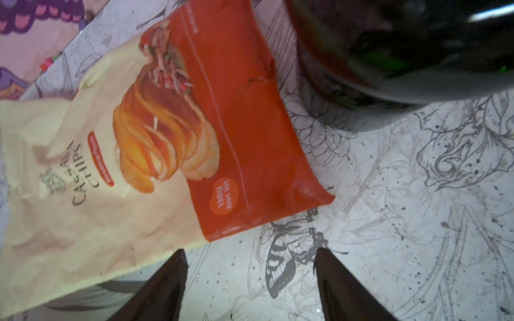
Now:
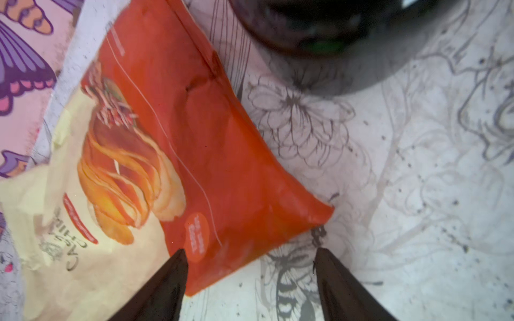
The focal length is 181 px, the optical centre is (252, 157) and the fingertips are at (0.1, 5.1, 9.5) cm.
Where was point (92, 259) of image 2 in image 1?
[102, 199]
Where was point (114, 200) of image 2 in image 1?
[144, 151]
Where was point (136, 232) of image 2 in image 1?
[158, 183]
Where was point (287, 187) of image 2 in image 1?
[305, 172]
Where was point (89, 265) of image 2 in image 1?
[98, 204]
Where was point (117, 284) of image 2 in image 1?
[128, 225]
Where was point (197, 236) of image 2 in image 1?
[225, 196]
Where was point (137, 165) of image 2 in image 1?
[177, 127]
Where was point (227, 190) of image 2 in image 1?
[260, 165]
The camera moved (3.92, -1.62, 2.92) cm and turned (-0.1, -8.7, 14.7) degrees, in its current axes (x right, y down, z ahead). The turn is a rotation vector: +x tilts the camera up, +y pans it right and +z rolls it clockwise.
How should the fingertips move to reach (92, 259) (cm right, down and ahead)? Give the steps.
In image 1: (102, 199)
Lens distortion: small
With the camera's turn undone = (102, 199) rotated by (0.1, 8.7, -14.7) degrees = (157, 224)
Shift in x = 157 − 92 = 65 px
Pixels from centre = 157 − 252 = -95 px
Depth = (focal length × move right − pixels from centre × move ahead) / shift = (181 × 3.92 − (-95) × 2.92) / 65 = (709.52 − (-277.4)) / 65 = 986.92 / 65 = 15.2 cm
Right of the camera ≈ -13.5 cm
Down from the camera ≈ 8.0 cm
Offset = (right, down, depth) − fingertips = (-13.5, 8.0, 15.2) − (0.1, 5.1, 9.5) = (-13.6, 2.9, 5.7) cm
Would closing now pinch that exact spot? no
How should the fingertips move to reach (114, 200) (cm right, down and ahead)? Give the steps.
In image 1: (144, 151)
Lens distortion: small
With the camera's turn undone = (144, 151) rotated by (0.1, 8.7, -14.7) degrees = (180, 173)
Shift in x = 180 − 114 = 66 px
Pixels from centre = 180 − 252 = -72 px
Depth = (focal length × move right − pixels from centre × move ahead) / shift = (181 × 3.92 − (-72) × 2.92) / 66 = (709.52 − (-210.24)) / 66 = 919.76 / 66 = 13.9 cm
Right of the camera ≈ -10.6 cm
Down from the camera ≈ 3.1 cm
Offset = (right, down, depth) − fingertips = (-10.6, 3.1, 13.9) − (0.1, 5.1, 9.5) = (-10.7, -2.0, 4.4) cm
Would closing now pinch that exact spot? no
